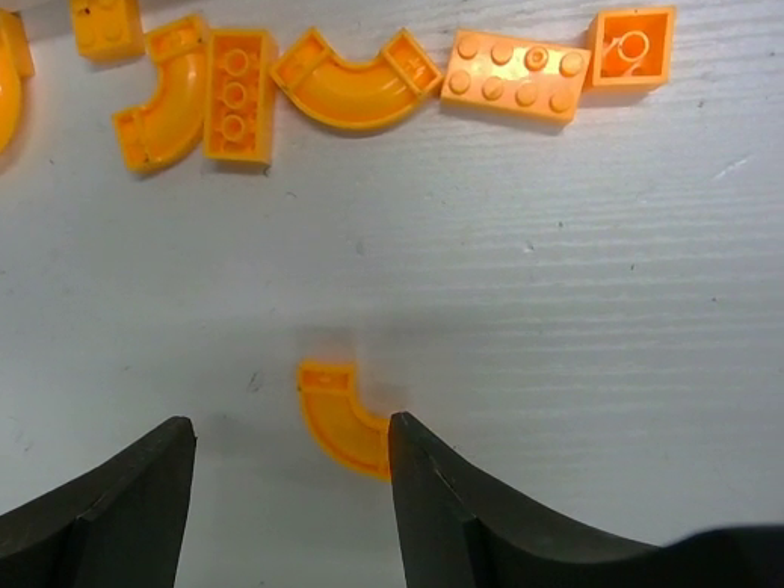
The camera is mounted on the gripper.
### How far should I advance the hand so its fingertips are level with the orange brick at x=497, y=73 in centimeters? Reply in plain English.
Depth-wise, along the approach, the orange brick at x=497, y=73 lies in front of the fingers by 6.1 cm.

### How far should I advance the hand so its fingertips are level with the small orange square at x=629, y=40 in centimeters? Reply in plain English.
Depth-wise, along the approach, the small orange square at x=629, y=40 lies in front of the fingers by 6.0 cm.

### How far should I advance the hand so its fingertips are level with the small orange curved lego at x=346, y=95 in centimeters? Reply in plain English.
Depth-wise, along the approach, the small orange curved lego at x=346, y=95 lies in front of the fingers by 6.7 cm.

